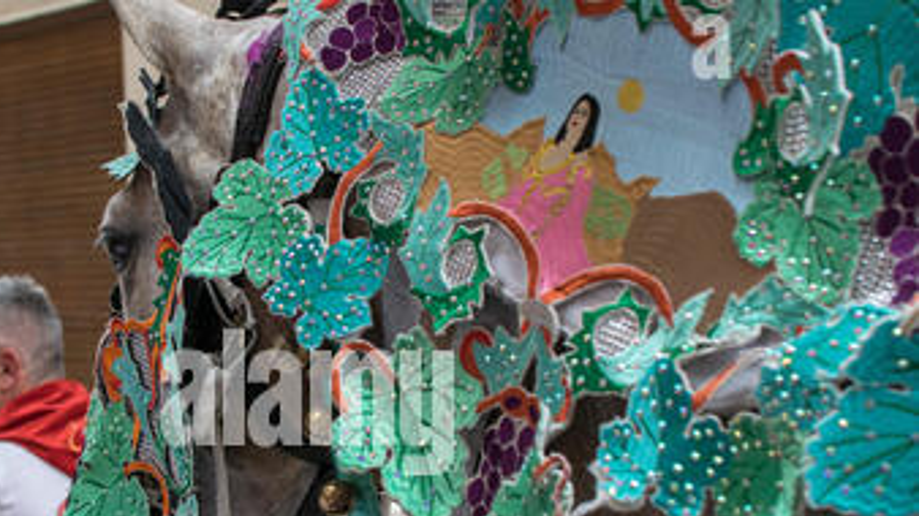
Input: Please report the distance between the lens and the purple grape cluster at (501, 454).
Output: roughly 1.66m
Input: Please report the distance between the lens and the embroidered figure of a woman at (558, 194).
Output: roughly 1.64m
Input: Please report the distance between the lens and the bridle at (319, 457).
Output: roughly 1.90m
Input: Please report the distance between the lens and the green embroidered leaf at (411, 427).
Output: roughly 1.70m
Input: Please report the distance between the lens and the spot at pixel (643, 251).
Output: roughly 1.60m
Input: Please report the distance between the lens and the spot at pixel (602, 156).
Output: roughly 1.62m
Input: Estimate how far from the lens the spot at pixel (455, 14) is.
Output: roughly 1.70m
